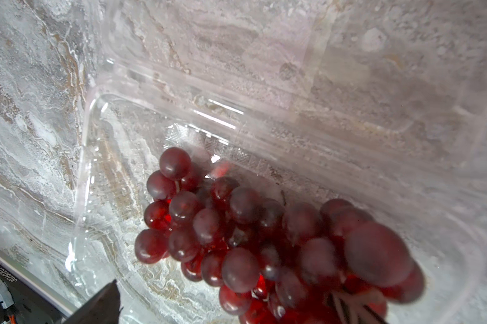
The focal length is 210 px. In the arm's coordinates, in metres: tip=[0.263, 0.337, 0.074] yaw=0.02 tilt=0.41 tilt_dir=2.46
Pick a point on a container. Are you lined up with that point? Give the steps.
Container: at (312, 90)
Where the gripper would land: (223, 288)
Offset right in the image ≈ 0.035 m
Offset up in the image ≈ 0.088 m
Image right, in the arm's axes = (cos(yaw), sin(yaw)) = (cos(0.02), sin(0.02)) = (1.000, 0.020)
Image up, in the arm's axes = (-sin(yaw), cos(yaw)) = (-0.020, 1.000)
Move = offset right · image right + offset up · image up = 0.035 · (1.000, 0.020) + 0.088 · (-0.020, 1.000) = (0.033, 0.089) m
New position = tip + move = (0.263, 0.337) + (0.033, 0.089) = (0.296, 0.426) m
Distance to move = √(0.033² + 0.089²) = 0.095 m
Lined up (within 0.02 m)? 0.095 ≥ 0.02, so no
